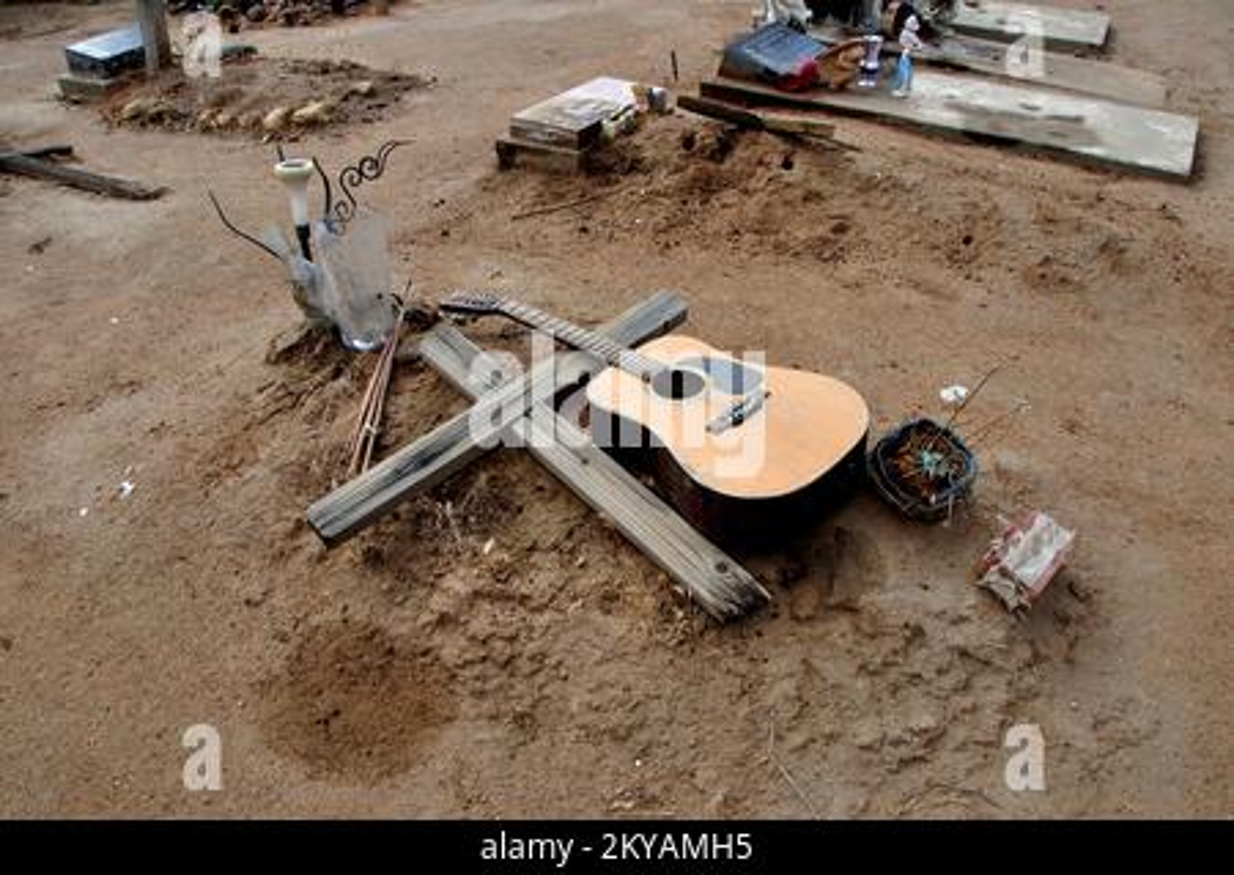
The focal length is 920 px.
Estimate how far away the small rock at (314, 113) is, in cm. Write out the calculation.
Endpoints: (289, 117), (333, 110)
True span ≈ 33.8 cm
Span in the image = √((333 − 289)² + (117 − 110)²) = 45 px
Distance from the camera = focal length × true span / span in the image = 920 × 33.8 / 45 = 691.0 cm
